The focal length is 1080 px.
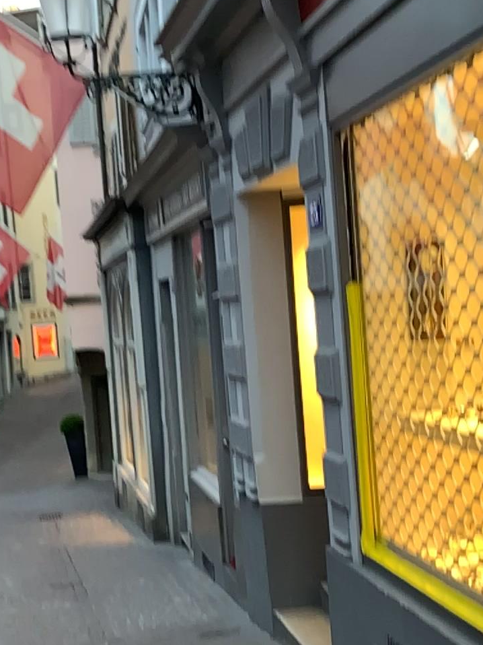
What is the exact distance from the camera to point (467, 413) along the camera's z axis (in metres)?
4.35

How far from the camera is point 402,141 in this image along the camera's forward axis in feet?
15.0

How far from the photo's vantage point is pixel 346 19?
464 cm

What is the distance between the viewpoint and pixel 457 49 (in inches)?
151

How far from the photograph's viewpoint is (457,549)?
4561mm

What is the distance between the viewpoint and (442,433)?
15.1 feet
